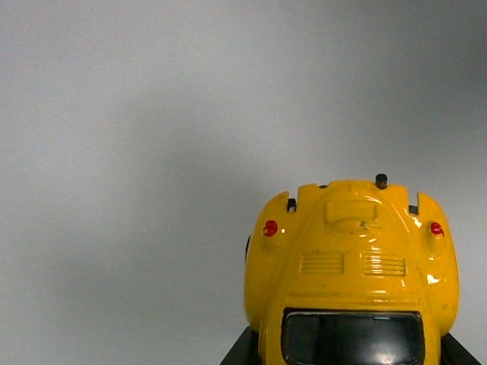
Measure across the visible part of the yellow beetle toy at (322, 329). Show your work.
Actual span ≈ 4.0 cm
Endpoints: (253, 329), (449, 329)
Apparent span = 449 - 253 = 196 px
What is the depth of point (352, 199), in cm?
8.2
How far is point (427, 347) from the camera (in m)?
0.076
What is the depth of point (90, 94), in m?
0.317
